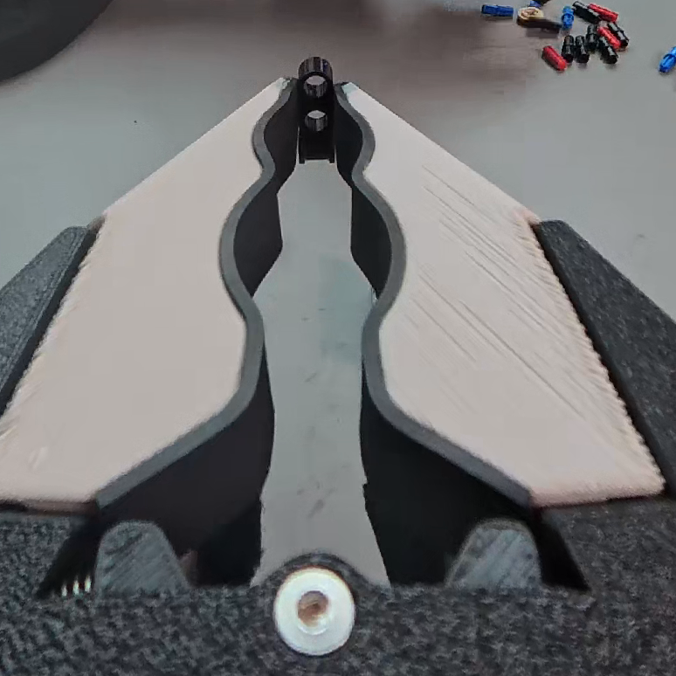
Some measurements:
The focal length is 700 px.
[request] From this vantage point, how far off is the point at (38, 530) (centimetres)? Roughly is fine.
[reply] 7 centimetres
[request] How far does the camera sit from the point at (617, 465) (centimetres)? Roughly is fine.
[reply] 7 centimetres
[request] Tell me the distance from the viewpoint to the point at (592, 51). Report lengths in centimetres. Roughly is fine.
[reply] 31 centimetres
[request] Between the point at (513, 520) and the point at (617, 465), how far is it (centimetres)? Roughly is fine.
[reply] 1 centimetre
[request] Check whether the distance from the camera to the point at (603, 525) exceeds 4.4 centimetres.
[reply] yes
